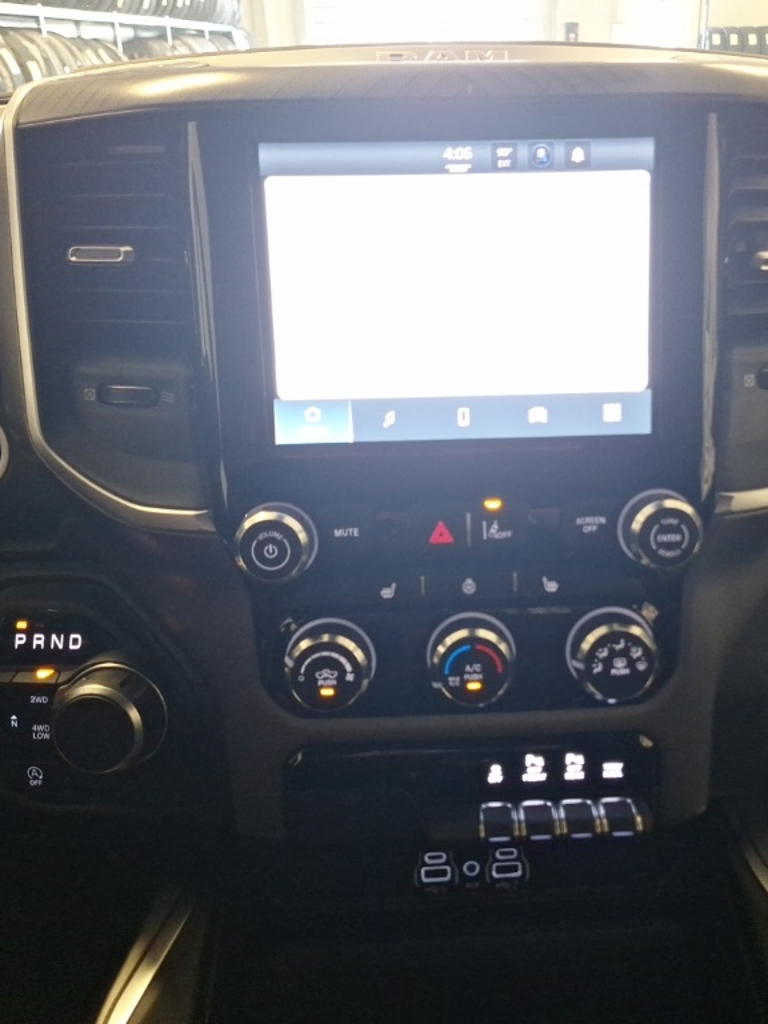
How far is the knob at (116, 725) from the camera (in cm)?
45.6
